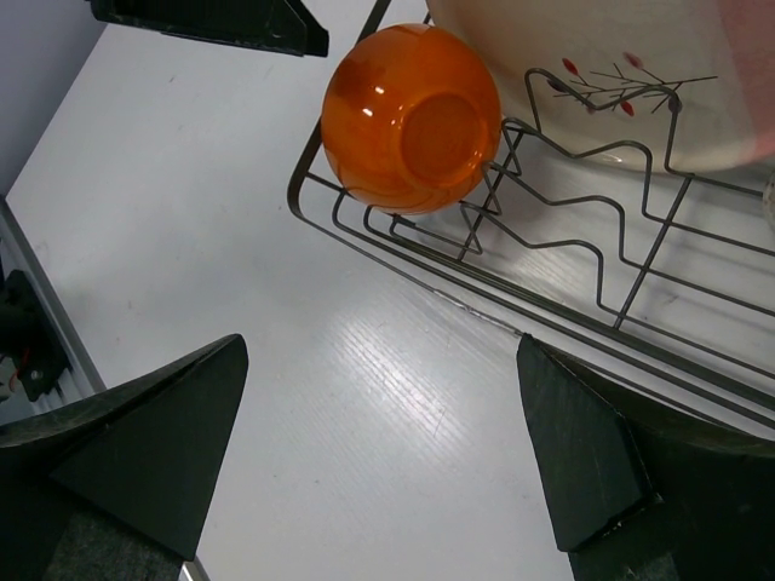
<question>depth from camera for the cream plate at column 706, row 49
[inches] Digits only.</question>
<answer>8.2</answer>
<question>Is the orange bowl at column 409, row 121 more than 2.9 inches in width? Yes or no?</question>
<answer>yes</answer>
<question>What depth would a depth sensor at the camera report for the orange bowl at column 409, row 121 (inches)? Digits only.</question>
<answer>9.8</answer>
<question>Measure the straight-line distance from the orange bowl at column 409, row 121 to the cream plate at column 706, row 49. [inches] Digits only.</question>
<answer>5.4</answer>
